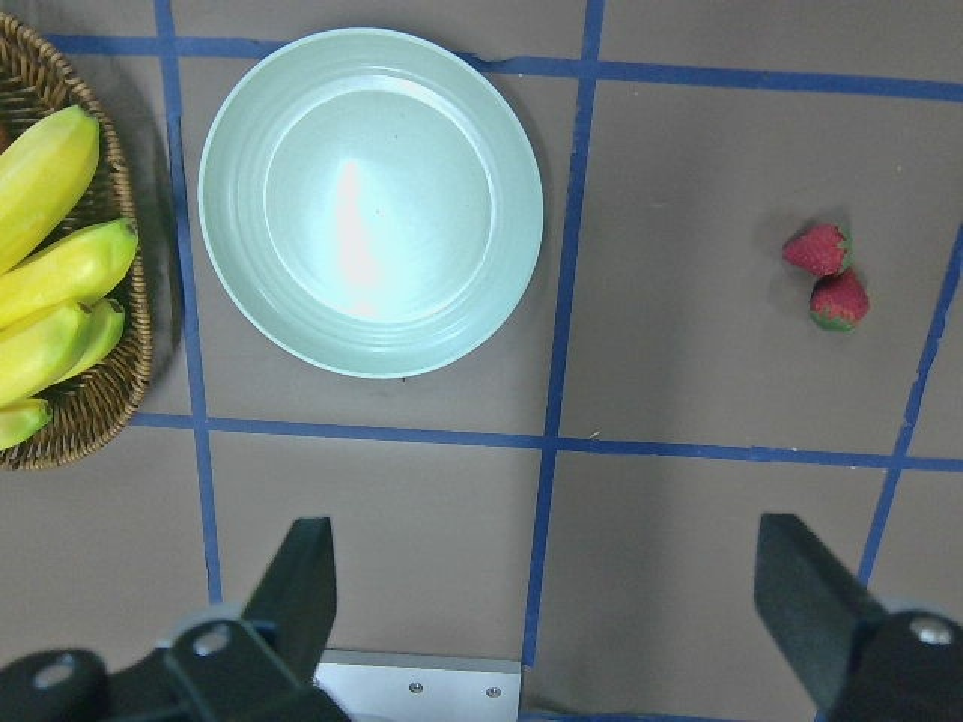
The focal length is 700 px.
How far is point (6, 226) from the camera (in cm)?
35.0
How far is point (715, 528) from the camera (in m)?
0.500
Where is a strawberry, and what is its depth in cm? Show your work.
Position in the image: (820, 251)
Edges: (817, 226), (817, 274)
Size in the image = 274 − 226 = 48 px
True size ≈ 2.8 cm
Depth = focal length × true size ÷ size in the image = 700 × 2.8 ÷ 48 = 40.8 cm
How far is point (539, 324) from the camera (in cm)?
44.8
